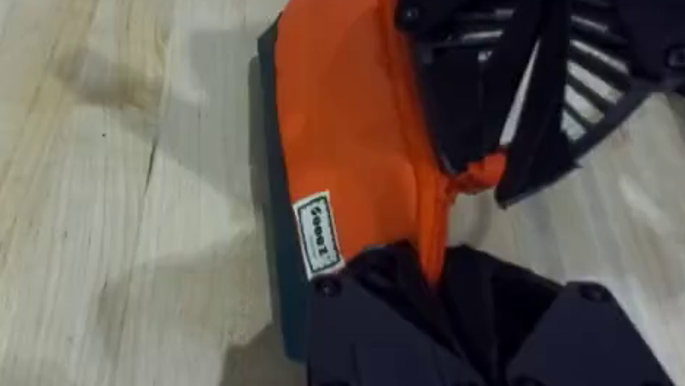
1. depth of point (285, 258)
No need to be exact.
about 26 centimetres
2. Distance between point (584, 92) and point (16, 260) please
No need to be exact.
about 24 centimetres
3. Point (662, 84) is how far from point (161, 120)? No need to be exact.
about 24 centimetres
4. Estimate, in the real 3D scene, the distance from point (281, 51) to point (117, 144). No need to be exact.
about 10 centimetres
